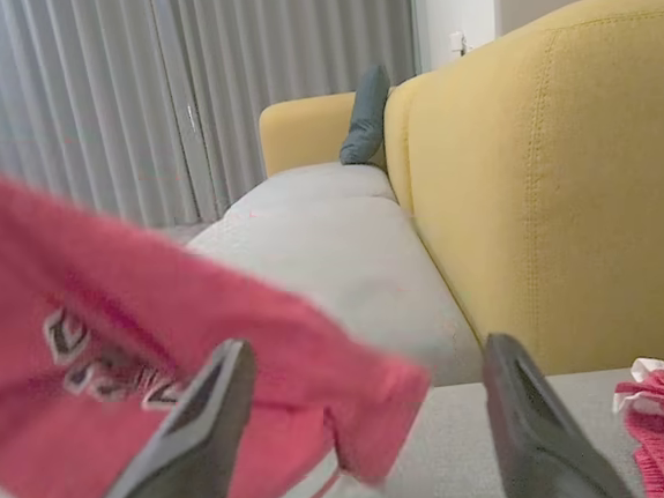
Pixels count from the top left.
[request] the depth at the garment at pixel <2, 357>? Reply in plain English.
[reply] Relative to the camera, the garment at pixel <2, 357> sits at a depth of 27 cm.
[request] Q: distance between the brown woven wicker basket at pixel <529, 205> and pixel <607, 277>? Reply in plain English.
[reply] I'd need a view that shows the brown woven wicker basket, and this one doesn't.
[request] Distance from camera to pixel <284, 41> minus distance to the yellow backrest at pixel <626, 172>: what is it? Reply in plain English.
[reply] With the yellow backrest at pixel <626, 172> set to zero depth, pixel <284, 41> sits at 319 cm.
